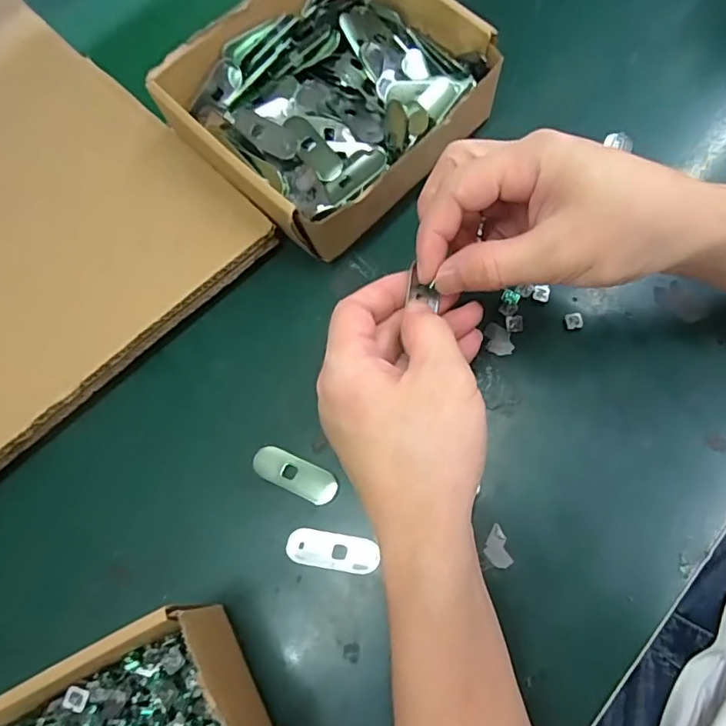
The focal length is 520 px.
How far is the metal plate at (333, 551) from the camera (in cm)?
28.0
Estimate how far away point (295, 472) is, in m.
0.287
